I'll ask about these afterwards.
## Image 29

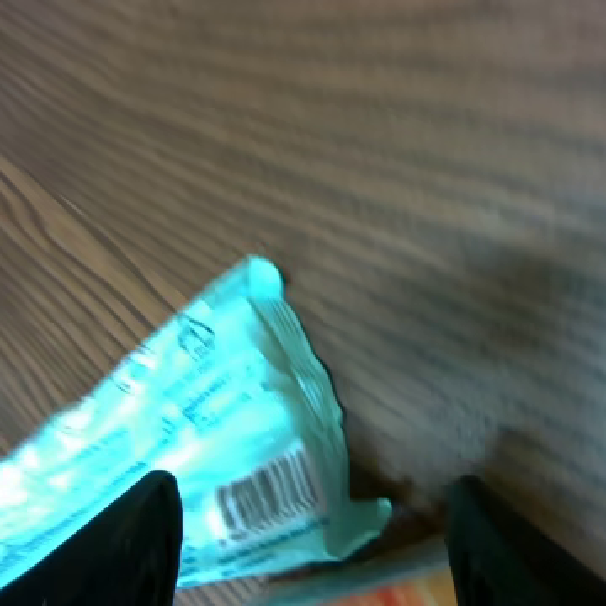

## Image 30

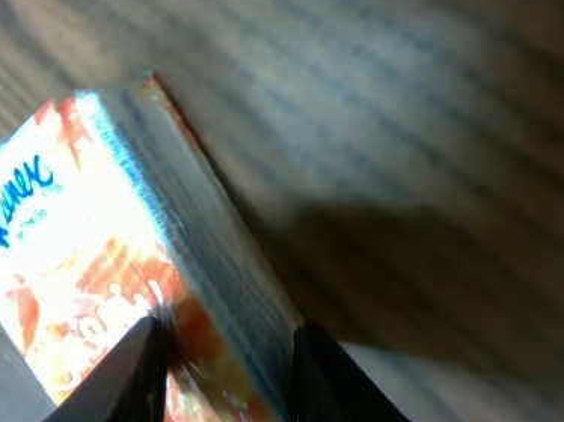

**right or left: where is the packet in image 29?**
left

